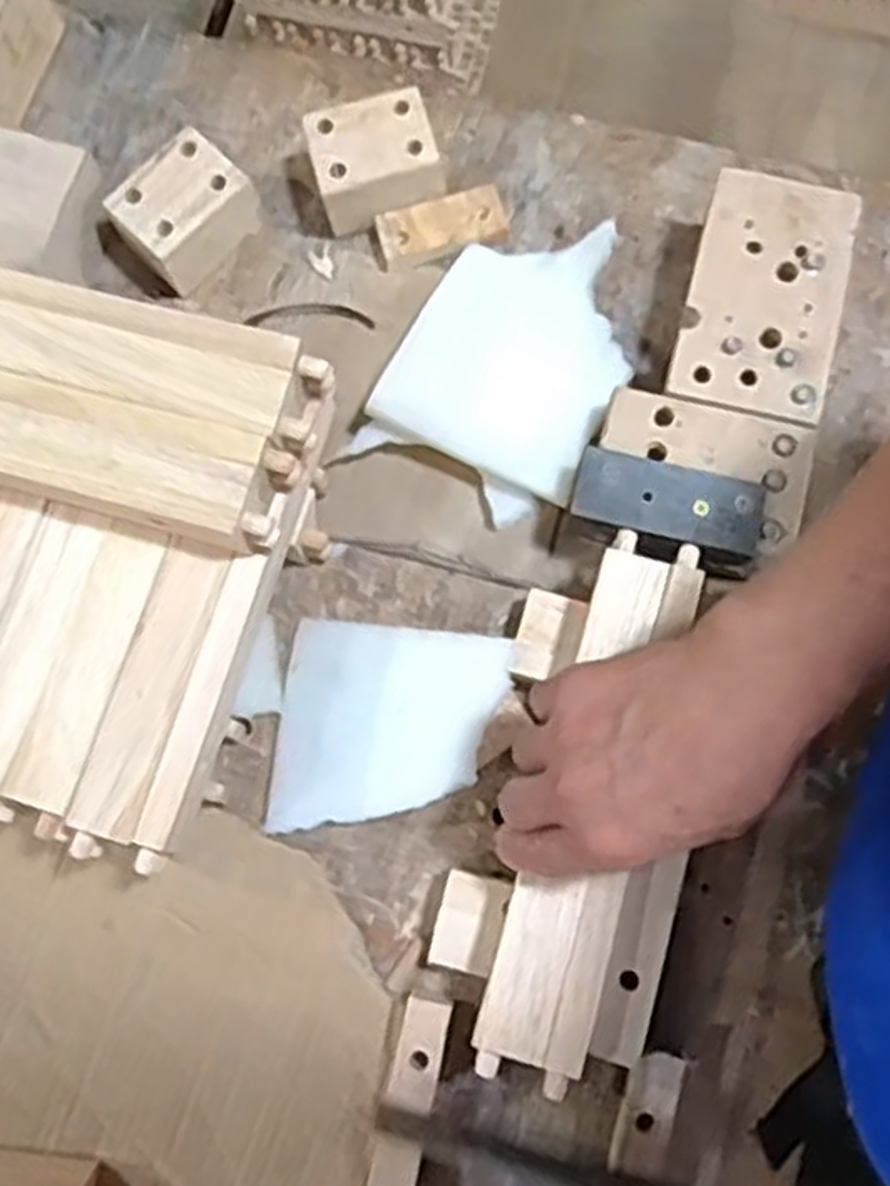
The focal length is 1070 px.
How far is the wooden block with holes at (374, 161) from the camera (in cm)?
64.3
